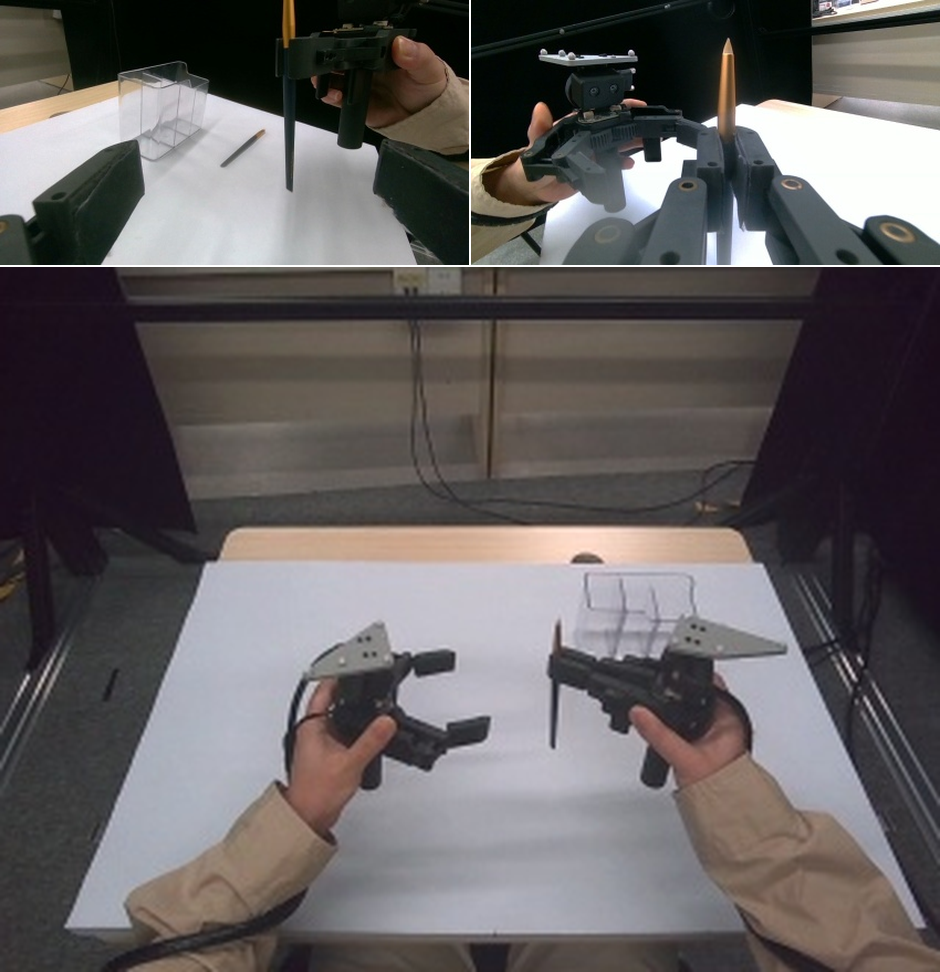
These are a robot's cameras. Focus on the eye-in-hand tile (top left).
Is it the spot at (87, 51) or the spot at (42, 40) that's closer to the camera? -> Looks like the spot at (87, 51).
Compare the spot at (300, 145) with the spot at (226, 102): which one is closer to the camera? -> The spot at (300, 145) is nearer the lens.
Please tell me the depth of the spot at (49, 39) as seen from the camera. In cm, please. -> I'd say 139.6 cm.
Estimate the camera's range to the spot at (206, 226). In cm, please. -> The camera is 23.6 cm from the spot at (206, 226).
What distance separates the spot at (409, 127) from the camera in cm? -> 23.0 cm from the camera.
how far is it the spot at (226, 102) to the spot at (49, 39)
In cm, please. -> The distance is about 145.1 cm.
